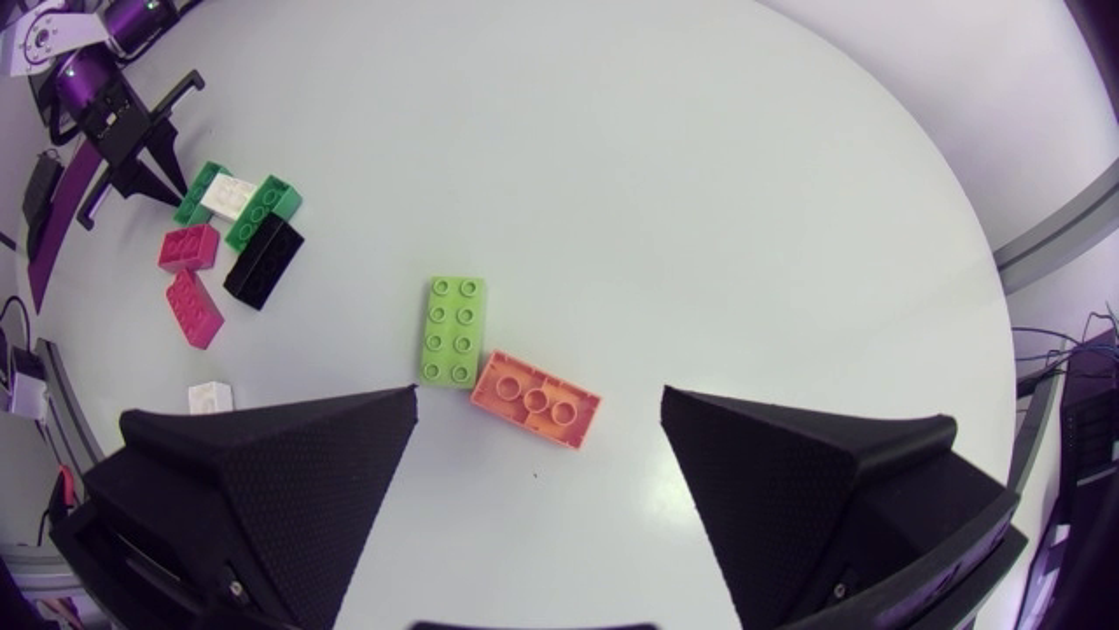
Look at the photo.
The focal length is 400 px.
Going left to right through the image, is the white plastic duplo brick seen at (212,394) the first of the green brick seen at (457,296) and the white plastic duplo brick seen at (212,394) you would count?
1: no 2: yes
2
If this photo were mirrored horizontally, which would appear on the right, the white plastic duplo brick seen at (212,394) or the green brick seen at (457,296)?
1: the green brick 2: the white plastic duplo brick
2
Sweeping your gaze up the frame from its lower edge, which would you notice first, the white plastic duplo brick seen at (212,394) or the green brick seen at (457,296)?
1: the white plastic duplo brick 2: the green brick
1
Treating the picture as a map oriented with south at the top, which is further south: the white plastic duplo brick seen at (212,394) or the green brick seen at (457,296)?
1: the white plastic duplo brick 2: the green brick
2
